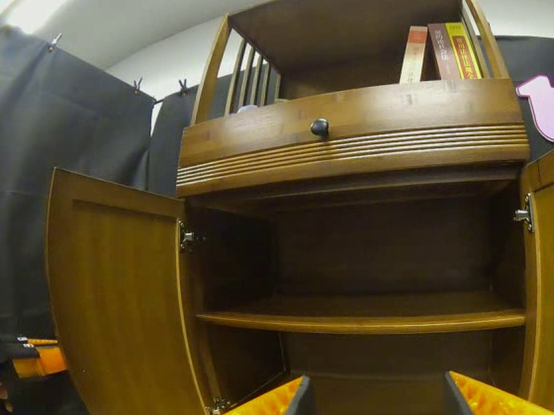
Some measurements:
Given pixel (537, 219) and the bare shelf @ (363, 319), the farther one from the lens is the bare shelf @ (363, 319).
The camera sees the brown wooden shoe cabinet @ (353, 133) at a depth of 45 cm.
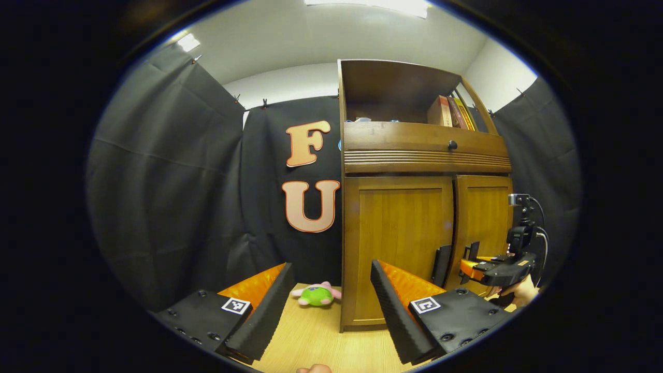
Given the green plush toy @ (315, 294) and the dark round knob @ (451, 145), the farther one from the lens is the green plush toy.
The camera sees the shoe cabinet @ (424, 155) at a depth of 35 cm.
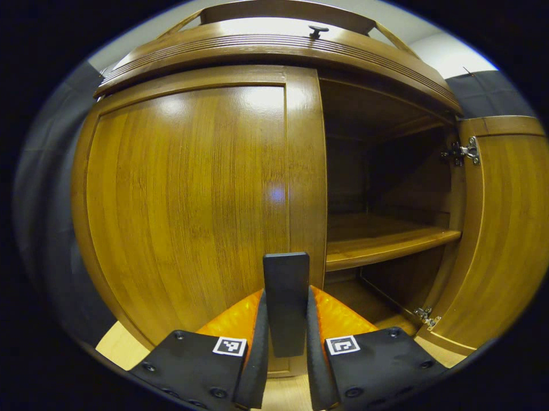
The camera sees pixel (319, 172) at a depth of 15 cm.
